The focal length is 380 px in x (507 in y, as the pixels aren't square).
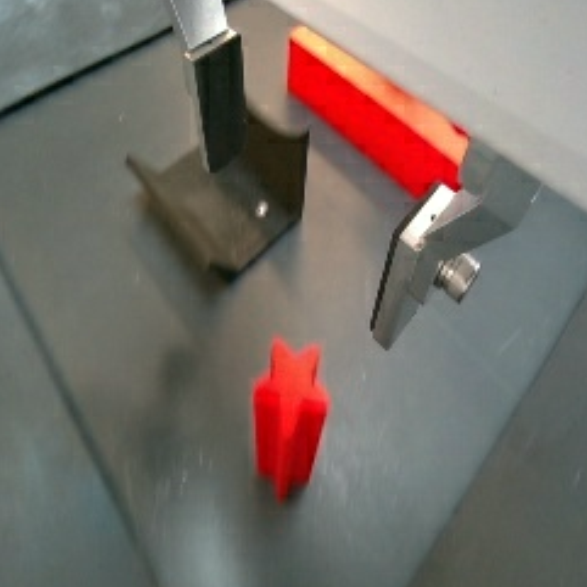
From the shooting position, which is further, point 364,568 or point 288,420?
point 364,568

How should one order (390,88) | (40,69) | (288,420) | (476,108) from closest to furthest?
(476,108) < (288,420) < (390,88) < (40,69)

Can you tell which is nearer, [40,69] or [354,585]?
[354,585]

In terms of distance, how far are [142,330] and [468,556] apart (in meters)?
0.25

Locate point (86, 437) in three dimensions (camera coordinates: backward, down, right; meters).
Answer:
(-0.259, 0.076, -0.145)

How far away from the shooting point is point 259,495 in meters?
0.25

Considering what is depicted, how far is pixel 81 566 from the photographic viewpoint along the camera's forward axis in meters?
0.20

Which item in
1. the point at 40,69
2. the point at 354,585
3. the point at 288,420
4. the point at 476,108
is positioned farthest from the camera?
the point at 40,69

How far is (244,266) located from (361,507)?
168mm

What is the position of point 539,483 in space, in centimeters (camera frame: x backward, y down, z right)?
(-22.9, 8.5, 14.7)

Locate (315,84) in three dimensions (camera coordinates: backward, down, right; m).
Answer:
(-0.406, -0.167, 0.023)

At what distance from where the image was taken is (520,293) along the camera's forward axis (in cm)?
33.3

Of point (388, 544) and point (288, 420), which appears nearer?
point (288, 420)

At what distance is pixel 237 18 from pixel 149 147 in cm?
21.4

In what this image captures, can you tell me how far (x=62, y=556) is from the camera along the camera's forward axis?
19.4 cm

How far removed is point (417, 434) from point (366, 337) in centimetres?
6.7

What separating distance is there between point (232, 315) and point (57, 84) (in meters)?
0.32

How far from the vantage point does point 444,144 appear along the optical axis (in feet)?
1.10

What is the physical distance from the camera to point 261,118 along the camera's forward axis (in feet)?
1.08

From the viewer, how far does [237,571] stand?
0.23 metres

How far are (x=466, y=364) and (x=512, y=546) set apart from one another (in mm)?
111

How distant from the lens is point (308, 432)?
19.1cm

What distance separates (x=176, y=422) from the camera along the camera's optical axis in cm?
26.8
